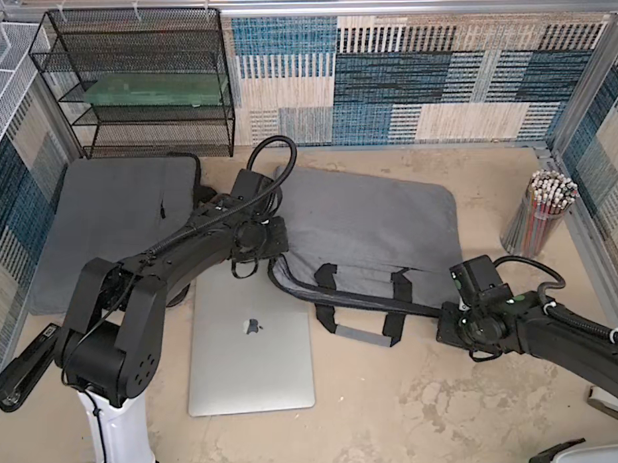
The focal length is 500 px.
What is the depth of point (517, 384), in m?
0.877
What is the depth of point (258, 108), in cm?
118.3
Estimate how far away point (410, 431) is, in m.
0.828
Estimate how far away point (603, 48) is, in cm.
103.8
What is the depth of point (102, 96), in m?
0.944
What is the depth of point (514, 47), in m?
1.070
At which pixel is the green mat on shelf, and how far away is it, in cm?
(107, 88), 100.7 cm
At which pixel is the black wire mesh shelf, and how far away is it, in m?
(130, 84), 0.997 m
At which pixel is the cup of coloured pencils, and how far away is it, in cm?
(549, 196), 90.2 cm
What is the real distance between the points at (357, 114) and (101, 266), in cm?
80.8
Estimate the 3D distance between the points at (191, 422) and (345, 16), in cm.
80.8
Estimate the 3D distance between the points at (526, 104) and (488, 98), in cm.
9.4
